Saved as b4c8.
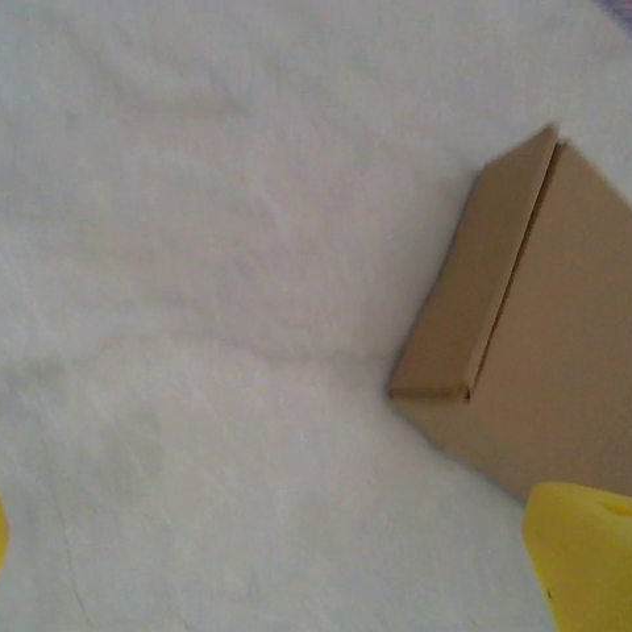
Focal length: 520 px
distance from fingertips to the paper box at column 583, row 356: 225 mm
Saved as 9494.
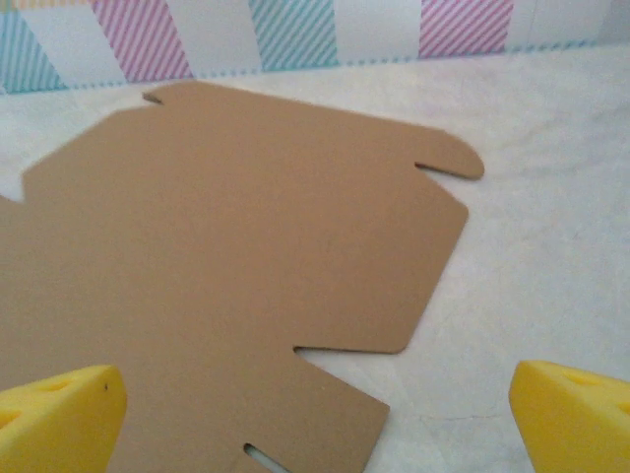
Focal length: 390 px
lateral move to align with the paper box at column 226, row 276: left 54 mm
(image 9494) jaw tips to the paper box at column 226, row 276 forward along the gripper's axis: 135 mm
